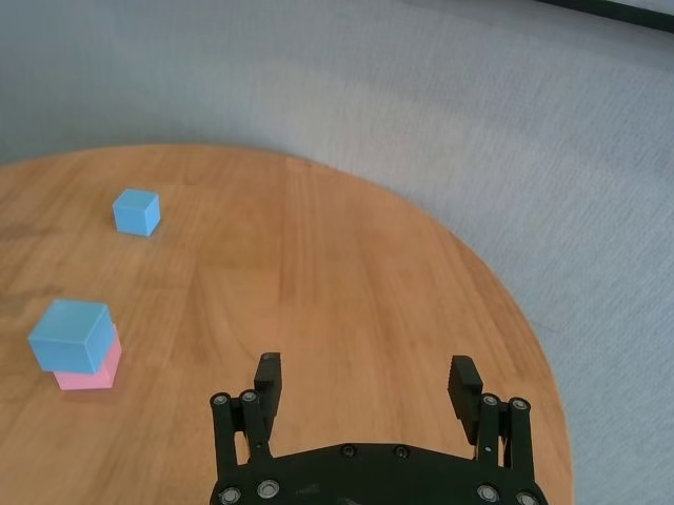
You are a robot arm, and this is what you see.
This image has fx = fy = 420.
Does the spot at (595,84) lie beyond 60 cm of the camera?
1) Yes
2) No
2
The spot at (51,184) is how far from the camera?
1) 43.0 cm
2) 23.7 cm
1
Find the distance between the spot at (334,226) and the camera.
1) 14.8 cm
2) 45.8 cm
3) 8.4 cm
4) 26.1 cm
2
